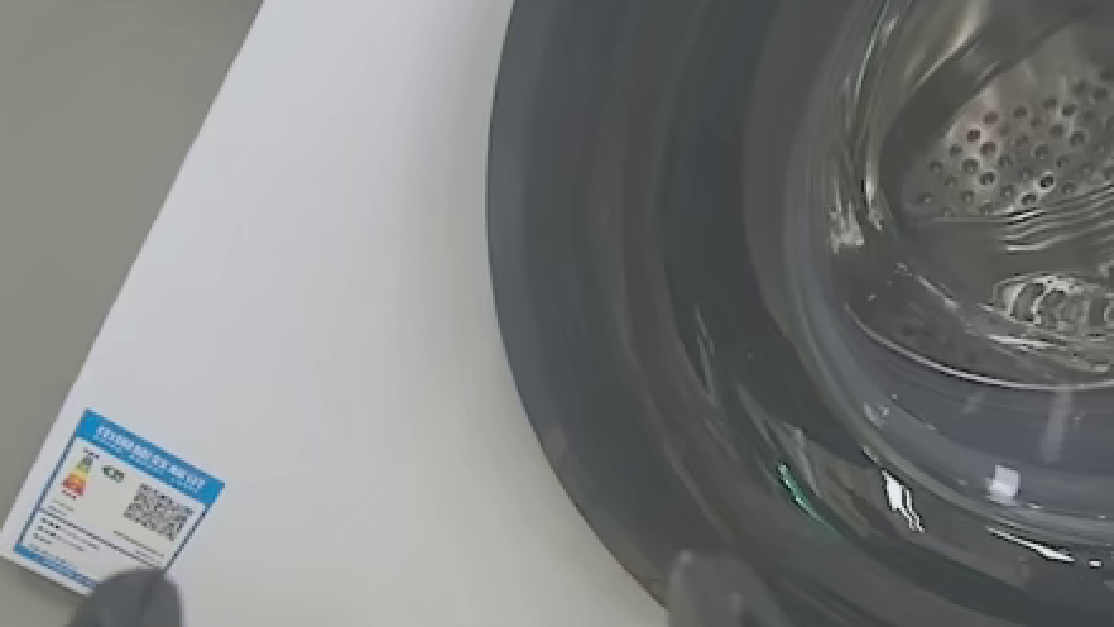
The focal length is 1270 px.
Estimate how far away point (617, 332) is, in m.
0.411
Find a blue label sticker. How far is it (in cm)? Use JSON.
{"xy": [117, 511], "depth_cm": 53.0}
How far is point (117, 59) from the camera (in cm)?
88.9
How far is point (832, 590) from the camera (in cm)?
46.2
